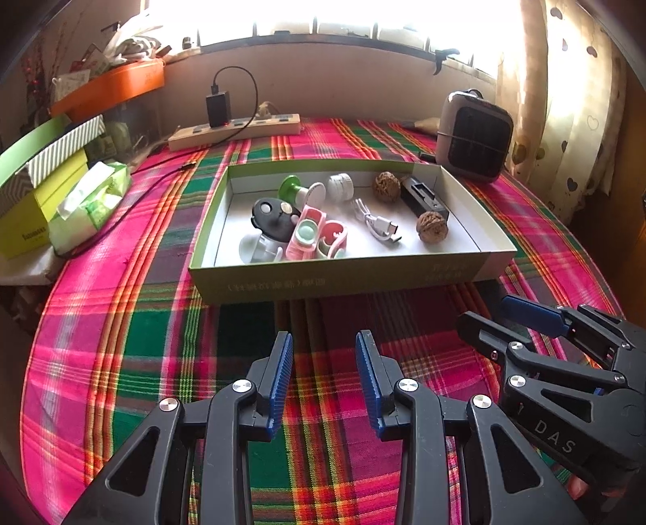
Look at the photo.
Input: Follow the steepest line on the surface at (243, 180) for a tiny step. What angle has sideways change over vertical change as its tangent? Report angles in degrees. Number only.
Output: 6
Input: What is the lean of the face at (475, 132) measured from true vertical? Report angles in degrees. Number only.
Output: 7
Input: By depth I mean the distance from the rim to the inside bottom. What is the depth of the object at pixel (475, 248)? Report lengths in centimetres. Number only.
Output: 3.4
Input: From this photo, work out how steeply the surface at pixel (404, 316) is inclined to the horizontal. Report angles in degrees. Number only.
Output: 0
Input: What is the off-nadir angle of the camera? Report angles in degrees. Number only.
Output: 44
